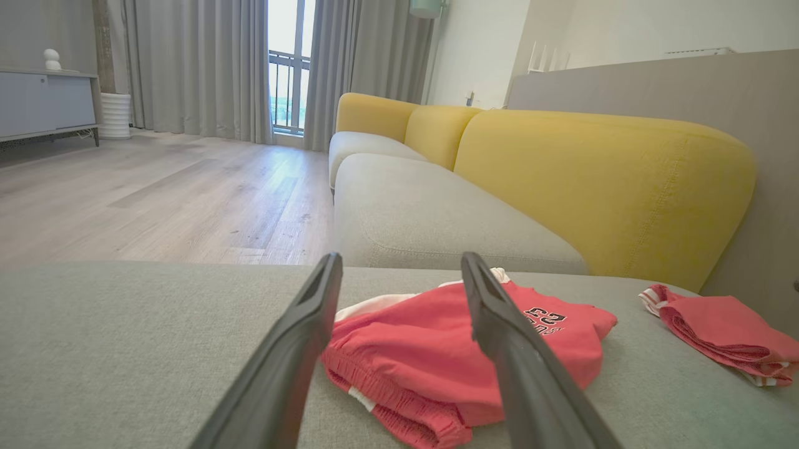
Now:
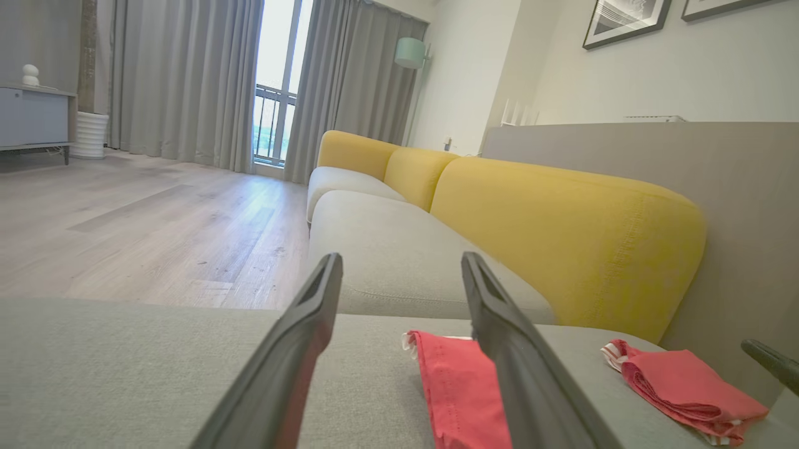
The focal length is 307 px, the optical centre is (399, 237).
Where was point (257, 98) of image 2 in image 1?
[271, 66]
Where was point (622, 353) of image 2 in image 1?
[661, 298]
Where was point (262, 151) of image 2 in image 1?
[280, 120]
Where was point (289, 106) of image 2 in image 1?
[304, 71]
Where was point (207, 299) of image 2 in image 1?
[242, 264]
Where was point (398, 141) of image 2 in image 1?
[417, 98]
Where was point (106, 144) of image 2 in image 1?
[131, 124]
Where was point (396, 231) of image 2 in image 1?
[420, 189]
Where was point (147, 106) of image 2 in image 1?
[165, 82]
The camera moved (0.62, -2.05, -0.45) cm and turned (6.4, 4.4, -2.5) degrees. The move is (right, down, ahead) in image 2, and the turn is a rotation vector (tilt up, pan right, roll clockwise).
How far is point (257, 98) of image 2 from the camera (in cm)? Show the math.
Match in image 1: (271, 66)
Lens distortion: small
With the camera's turn undone = (271, 66) rotated by (-6.4, -4.4, 2.5) degrees = (257, 98)
Shift in x = 257 - 257 = 0 px, too small to triangulate
Depth: about 330.6 cm
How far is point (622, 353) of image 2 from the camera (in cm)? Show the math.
Match in image 1: (661, 298)
Lens distortion: too large to triangulate
Depth: about 42.5 cm
